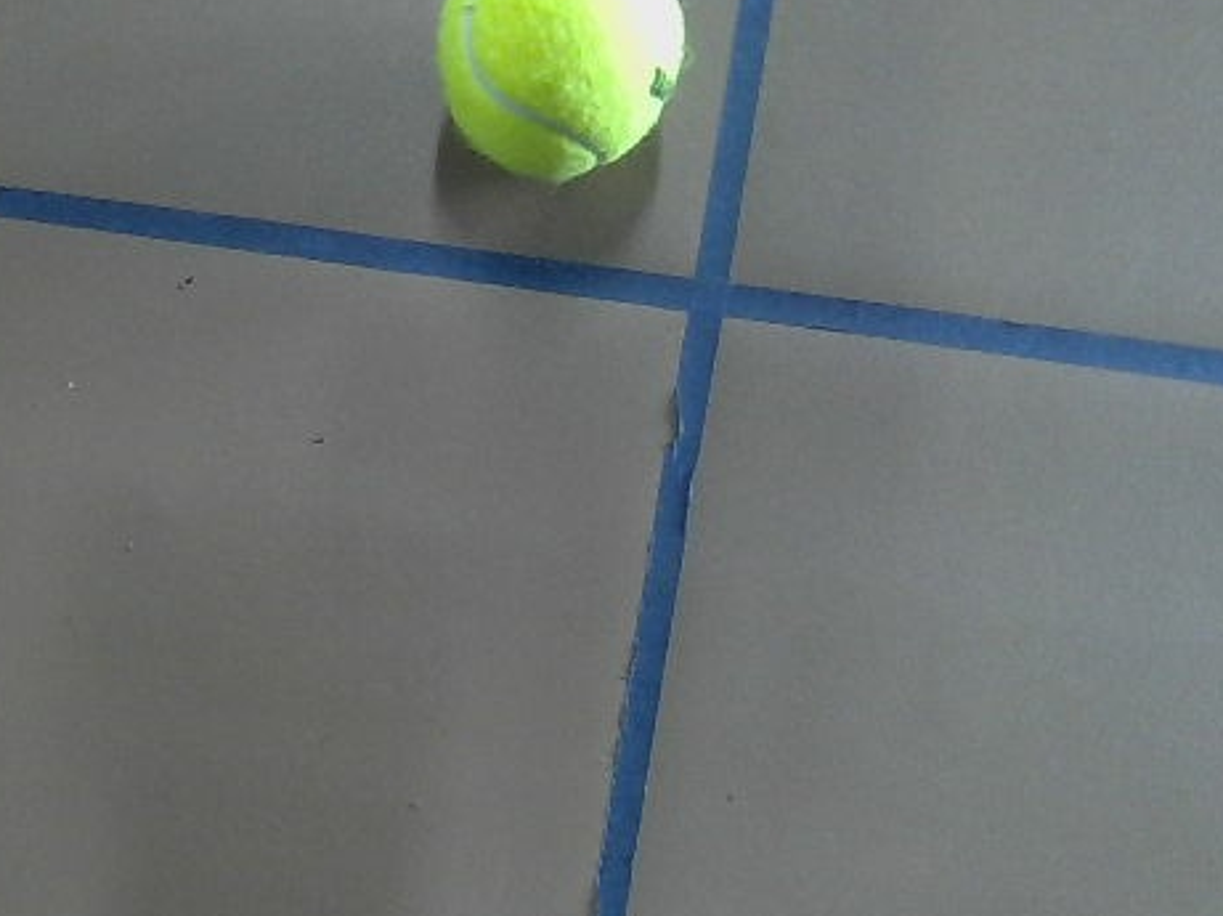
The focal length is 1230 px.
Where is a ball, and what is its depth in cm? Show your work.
Position in the image: (555, 49)
Edge pixels: (441, 70), (677, 70)
Size in pixels = 677 - 441 = 236 px
True size: about 6.3 cm
Depth = focal length * true size / size in pixels = 1230 * 6.3 / 236 = 32.8 cm
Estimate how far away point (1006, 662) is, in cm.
36.1
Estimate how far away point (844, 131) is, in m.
0.367
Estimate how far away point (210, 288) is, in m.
0.382
